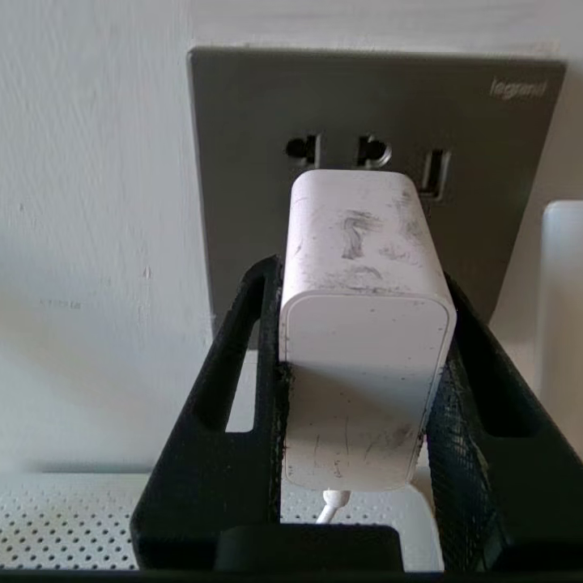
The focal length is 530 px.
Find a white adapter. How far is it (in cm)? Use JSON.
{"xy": [362, 324], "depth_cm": 9.5}
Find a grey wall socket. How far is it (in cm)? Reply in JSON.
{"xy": [374, 106], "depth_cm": 13.0}
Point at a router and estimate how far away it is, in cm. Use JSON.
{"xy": [27, 519], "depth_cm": 19.7}
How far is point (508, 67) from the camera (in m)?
0.125
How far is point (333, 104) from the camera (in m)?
0.129
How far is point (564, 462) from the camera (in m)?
0.076
